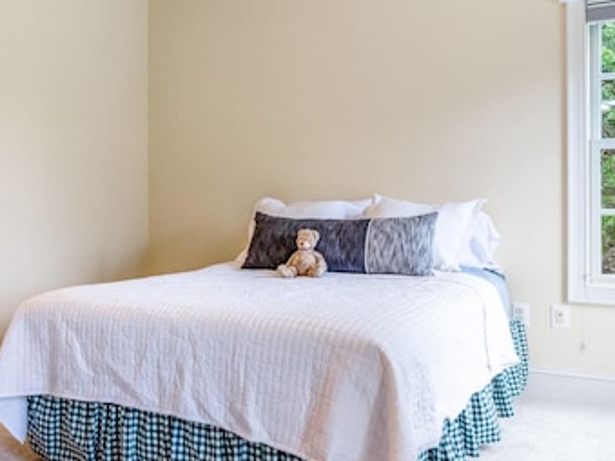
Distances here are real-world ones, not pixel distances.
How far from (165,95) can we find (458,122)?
6.49 feet

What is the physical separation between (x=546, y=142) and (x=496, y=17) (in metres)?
0.71

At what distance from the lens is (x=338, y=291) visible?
100 inches

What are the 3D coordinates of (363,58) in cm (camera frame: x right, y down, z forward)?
(32, -99, 387)

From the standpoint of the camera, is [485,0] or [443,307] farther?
[485,0]

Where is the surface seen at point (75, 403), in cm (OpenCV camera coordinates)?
(-82, 61, 232)

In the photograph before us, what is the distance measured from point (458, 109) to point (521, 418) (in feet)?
5.16

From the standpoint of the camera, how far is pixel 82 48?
3970 mm

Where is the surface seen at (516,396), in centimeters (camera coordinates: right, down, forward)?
(98, 78, 331)

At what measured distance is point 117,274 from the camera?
4.32 meters

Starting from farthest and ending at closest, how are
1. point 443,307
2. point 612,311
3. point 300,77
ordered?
point 300,77 > point 612,311 > point 443,307

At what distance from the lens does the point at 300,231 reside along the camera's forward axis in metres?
3.22

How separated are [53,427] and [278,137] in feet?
7.45

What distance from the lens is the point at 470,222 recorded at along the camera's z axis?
3.40 meters

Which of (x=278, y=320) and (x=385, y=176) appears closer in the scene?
(x=278, y=320)

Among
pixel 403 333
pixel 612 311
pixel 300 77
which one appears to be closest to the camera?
pixel 403 333

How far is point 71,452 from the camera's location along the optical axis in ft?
7.73

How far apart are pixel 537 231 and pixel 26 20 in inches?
117

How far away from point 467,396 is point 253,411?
759 millimetres

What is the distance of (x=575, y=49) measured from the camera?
339 cm

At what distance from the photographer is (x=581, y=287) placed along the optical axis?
3452 millimetres

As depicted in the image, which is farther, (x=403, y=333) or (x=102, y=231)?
(x=102, y=231)

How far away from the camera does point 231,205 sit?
14.1 ft
